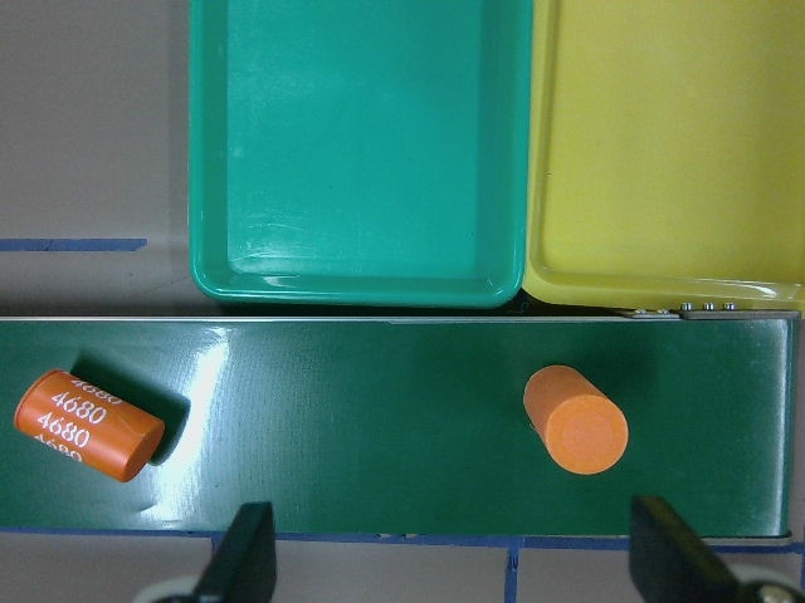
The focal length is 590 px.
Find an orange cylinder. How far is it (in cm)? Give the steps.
Pixel: (66, 413)
Edge pixels: (25, 392), (150, 456)
Size in the image = √((150 − 25)² + (456 − 392)²) = 140 px
True size ≈ 9.1 cm
Depth = focal length × true size ÷ size in the image = 590 × 9.1 ÷ 140 = 38.4 cm
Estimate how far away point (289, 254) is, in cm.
46.1
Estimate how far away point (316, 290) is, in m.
0.441
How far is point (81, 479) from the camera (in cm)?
41.4
